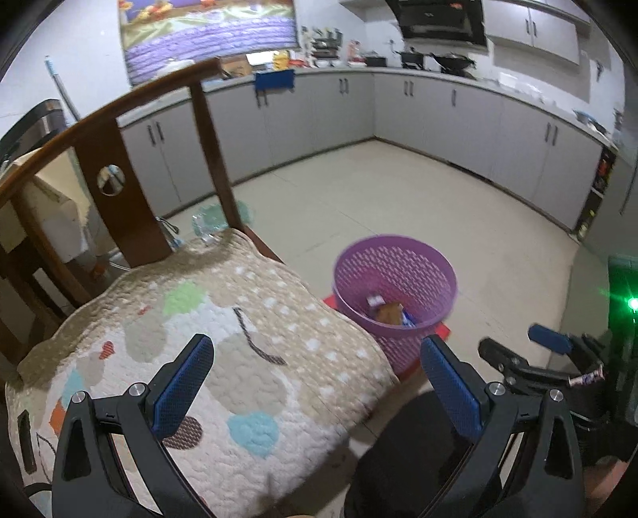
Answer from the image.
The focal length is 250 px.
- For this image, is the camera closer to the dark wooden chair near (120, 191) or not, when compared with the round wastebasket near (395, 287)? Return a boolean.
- true
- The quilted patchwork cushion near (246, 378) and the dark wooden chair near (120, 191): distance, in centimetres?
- Around 35.2 centimetres.
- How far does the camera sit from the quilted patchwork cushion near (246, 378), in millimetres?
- 263 millimetres or so.
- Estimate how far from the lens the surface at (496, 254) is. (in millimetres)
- The camera is 964 millimetres from the surface at (496, 254).
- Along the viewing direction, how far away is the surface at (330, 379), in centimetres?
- The camera is 25.4 centimetres from the surface at (330, 379).
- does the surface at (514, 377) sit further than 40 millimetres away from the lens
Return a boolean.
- true
